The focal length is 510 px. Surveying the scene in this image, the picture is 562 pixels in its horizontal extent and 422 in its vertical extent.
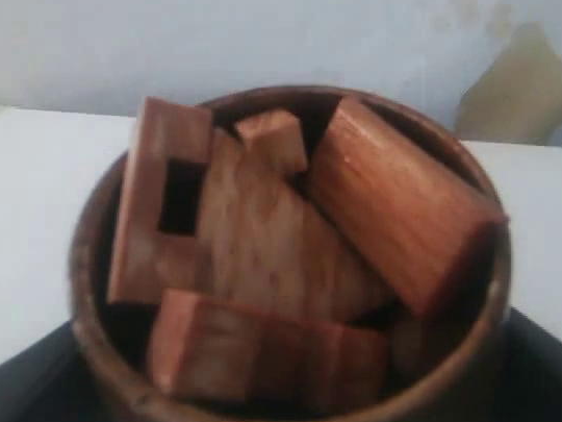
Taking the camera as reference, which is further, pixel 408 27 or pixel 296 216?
pixel 408 27

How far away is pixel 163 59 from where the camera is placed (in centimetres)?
54.1

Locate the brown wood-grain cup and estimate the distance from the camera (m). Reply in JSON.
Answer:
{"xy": [289, 268], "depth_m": 0.090}

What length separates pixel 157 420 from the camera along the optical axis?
6.8cm

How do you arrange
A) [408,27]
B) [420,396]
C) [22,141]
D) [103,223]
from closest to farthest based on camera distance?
[420,396]
[103,223]
[408,27]
[22,141]

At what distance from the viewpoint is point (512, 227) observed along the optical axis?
41.6cm

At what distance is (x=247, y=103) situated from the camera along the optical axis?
0.344 feet

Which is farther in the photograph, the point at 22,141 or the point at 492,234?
the point at 22,141

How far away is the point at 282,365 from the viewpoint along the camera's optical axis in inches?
3.26

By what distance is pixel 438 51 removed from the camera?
473mm

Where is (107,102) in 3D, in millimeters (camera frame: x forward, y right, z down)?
(599, -202, -127)

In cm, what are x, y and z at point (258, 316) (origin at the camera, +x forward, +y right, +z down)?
(7.9, -0.3, 1.6)

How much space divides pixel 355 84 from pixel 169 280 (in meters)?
0.466

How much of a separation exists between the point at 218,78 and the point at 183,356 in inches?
19.70

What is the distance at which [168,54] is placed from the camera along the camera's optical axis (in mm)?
536

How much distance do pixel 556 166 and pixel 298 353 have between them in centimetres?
46.2

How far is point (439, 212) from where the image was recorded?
0.278 ft

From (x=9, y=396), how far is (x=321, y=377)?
0.045m
